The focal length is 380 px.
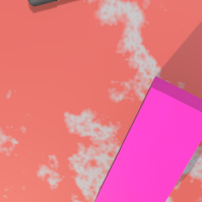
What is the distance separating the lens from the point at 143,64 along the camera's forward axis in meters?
0.221

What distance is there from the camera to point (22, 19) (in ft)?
0.749

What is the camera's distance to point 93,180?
0.252 meters

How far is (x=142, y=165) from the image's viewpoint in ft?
0.700

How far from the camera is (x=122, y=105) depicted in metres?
0.231
